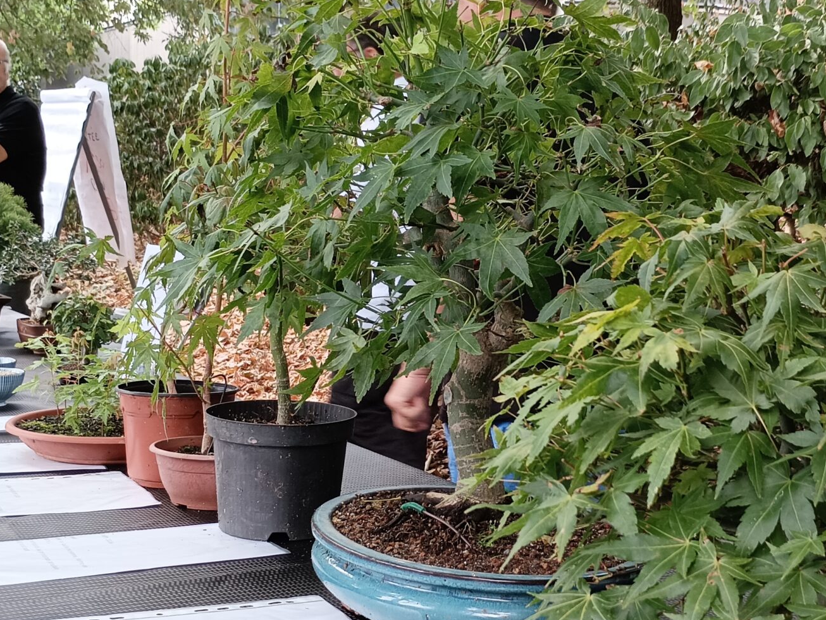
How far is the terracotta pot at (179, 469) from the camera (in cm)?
184.2
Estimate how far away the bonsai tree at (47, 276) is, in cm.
332.0
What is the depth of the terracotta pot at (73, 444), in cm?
216.0
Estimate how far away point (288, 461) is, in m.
1.636
